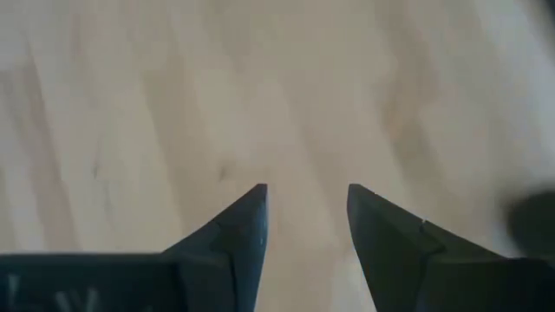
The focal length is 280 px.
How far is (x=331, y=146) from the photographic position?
0.998ft

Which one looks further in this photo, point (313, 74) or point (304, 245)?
point (313, 74)

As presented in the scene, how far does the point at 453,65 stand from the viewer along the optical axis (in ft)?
1.120

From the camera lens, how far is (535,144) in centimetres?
33.6

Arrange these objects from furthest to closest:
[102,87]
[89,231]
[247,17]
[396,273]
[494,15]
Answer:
[494,15], [247,17], [102,87], [89,231], [396,273]

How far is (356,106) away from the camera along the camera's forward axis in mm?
316

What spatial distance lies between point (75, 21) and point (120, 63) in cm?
6.7

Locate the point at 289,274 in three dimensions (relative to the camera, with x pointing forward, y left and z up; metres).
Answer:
(0.276, -0.012, -0.117)

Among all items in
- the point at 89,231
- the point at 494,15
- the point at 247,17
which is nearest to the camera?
the point at 89,231

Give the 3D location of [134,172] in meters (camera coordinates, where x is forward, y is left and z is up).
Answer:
(0.274, 0.138, -0.018)

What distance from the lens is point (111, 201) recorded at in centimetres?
26.7

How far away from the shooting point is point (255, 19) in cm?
31.9

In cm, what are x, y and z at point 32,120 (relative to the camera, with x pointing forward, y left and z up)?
(27.1, 23.6, 3.4)

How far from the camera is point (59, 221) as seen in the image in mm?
259

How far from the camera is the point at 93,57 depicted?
0.947 feet

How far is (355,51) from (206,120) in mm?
187

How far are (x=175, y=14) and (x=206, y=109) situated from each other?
0.376 feet

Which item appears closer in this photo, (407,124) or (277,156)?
(277,156)

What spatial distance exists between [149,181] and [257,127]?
0.393 ft

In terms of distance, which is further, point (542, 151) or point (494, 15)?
point (494, 15)

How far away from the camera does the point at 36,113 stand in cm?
27.3

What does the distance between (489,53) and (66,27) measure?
48.9 centimetres

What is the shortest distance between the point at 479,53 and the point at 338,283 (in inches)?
12.82
